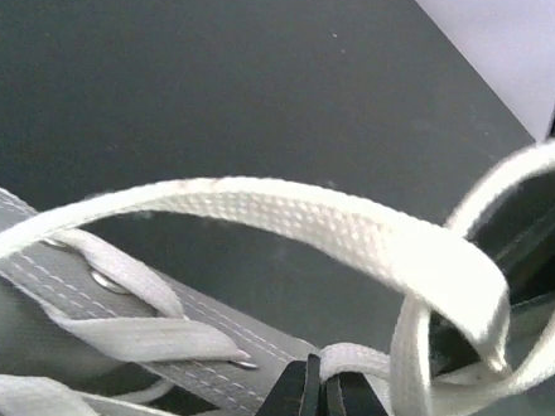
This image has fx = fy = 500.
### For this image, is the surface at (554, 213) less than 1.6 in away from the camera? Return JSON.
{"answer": false}

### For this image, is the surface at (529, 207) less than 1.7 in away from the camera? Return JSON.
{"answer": false}

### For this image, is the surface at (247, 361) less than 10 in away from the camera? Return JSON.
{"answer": true}

